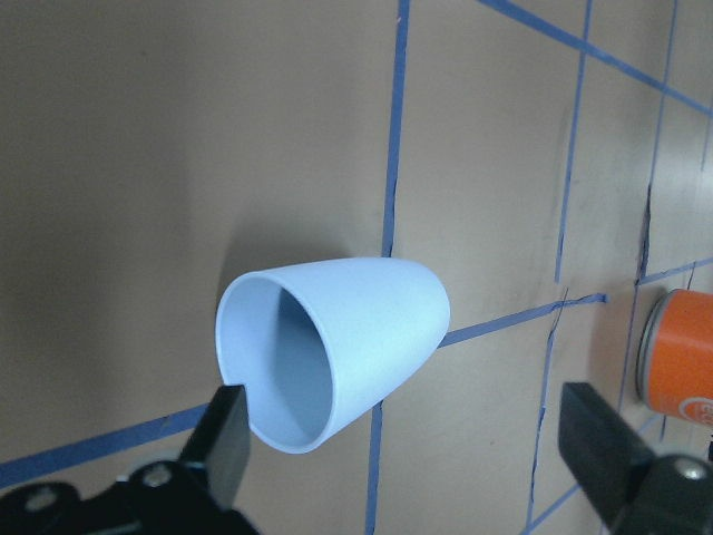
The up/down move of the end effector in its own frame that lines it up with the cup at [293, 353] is 1.0 inches down.
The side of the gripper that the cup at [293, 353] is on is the left.
